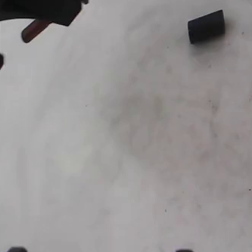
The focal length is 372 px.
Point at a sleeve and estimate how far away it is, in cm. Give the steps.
Position in the image: (206, 26)
Edge pixels: (203, 16), (211, 40)
Size in pixels = sqrt((211 - 203)**2 + (40 - 16)**2) = 25 px
Physical size ~ 2.2 cm
Distance from the camera = focal length * physical size / size in pixels = 372 * 2.2 / 25 = 32.7 cm
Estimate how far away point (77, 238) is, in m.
0.355
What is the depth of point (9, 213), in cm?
40.0
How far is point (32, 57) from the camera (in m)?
0.423
